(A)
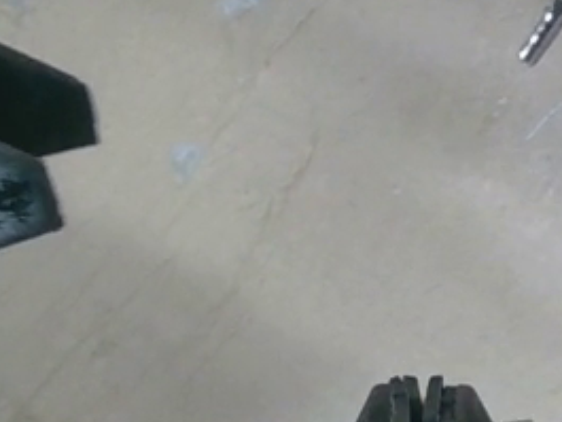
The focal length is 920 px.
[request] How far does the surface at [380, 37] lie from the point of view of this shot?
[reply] ~0.359m
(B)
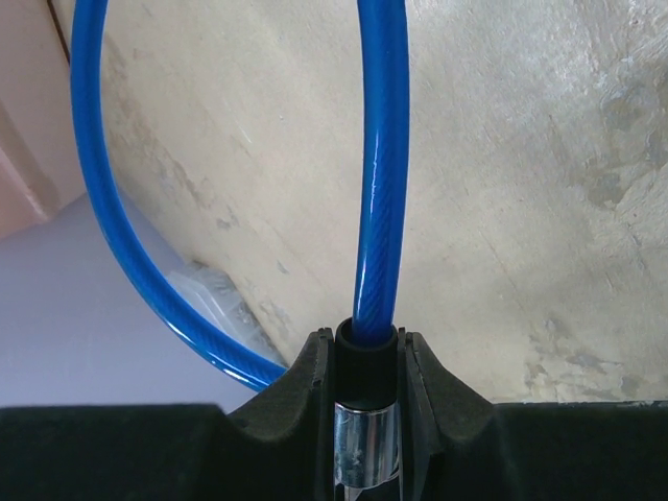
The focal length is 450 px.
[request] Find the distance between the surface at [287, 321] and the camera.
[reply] ~0.547m
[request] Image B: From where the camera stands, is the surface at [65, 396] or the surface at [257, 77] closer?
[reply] The surface at [257, 77]
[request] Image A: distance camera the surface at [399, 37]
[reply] ~0.354m
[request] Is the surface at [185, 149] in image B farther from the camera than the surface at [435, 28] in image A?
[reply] Yes
